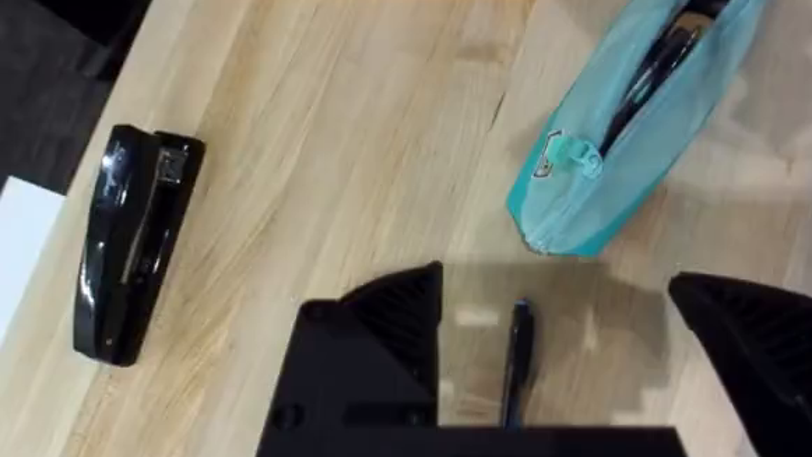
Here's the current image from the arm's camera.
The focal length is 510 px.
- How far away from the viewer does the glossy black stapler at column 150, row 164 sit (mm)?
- Around 369 mm.
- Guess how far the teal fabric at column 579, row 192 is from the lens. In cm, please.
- Around 29.7 cm.
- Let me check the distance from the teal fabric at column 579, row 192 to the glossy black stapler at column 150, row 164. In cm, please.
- Around 30.2 cm.
